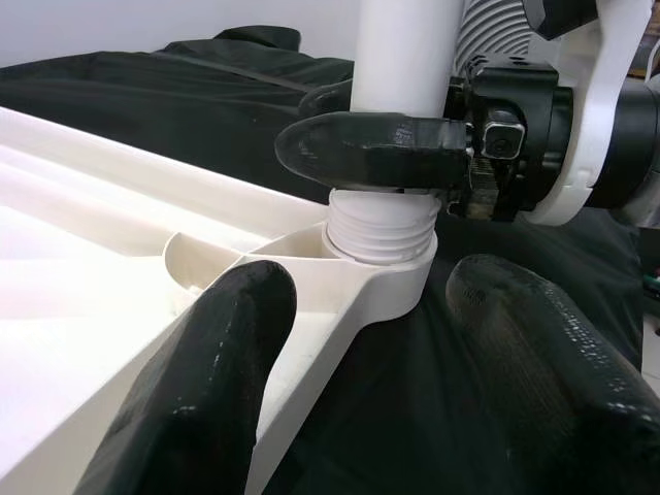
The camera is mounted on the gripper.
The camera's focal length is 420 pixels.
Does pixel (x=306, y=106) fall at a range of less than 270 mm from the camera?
yes
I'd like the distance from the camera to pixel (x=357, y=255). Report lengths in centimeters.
Looks like 18 cm.
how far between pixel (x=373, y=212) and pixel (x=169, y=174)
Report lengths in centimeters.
roughly 12 cm
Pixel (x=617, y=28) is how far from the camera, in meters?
About 0.12 m from the camera.
